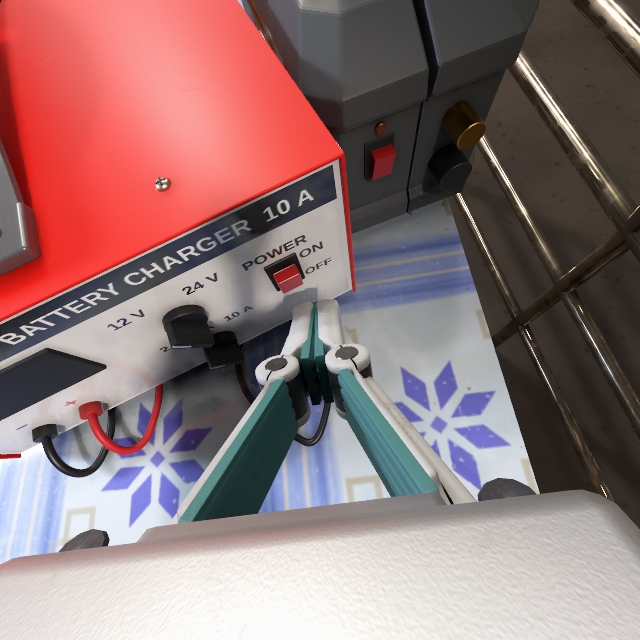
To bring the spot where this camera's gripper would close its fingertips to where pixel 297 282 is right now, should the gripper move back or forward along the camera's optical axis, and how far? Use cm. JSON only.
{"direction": "forward", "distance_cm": 2.6}

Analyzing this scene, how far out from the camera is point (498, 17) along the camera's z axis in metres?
0.164

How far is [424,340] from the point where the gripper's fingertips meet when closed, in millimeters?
113

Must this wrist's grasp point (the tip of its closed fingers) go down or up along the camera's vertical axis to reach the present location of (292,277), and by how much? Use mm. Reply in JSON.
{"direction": "up", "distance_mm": 31}

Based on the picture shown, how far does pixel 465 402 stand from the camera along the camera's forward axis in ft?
0.766

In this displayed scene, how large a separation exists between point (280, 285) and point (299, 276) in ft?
0.039

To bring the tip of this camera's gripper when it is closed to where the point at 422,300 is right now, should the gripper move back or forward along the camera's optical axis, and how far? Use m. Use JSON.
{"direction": "forward", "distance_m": 0.091}

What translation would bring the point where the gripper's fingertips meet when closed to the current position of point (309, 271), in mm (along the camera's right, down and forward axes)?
(-6, -37, 37)

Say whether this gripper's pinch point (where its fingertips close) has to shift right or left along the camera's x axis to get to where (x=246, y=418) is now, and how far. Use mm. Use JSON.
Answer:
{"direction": "left", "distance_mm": 22}

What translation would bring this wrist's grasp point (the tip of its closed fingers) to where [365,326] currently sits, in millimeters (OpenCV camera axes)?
(36, -2, 90)

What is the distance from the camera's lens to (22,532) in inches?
9.63

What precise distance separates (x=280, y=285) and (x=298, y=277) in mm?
11

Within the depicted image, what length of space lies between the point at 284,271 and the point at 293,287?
0.019m

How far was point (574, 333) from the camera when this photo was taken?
3.038ft

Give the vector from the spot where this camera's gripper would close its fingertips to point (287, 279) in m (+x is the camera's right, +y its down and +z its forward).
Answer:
(-0.018, -0.030, 0.013)

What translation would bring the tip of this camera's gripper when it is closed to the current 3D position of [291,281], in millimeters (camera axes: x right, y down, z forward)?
(-16, -29, 19)

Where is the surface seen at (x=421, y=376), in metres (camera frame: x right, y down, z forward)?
(0.074, 0.041, 0.244)

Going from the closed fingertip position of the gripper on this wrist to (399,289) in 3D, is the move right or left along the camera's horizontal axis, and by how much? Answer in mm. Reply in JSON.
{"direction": "right", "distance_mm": 65}

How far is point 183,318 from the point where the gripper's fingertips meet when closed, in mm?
75

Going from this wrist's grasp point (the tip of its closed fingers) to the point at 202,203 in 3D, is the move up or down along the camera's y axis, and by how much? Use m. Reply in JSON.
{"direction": "up", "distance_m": 0.055}
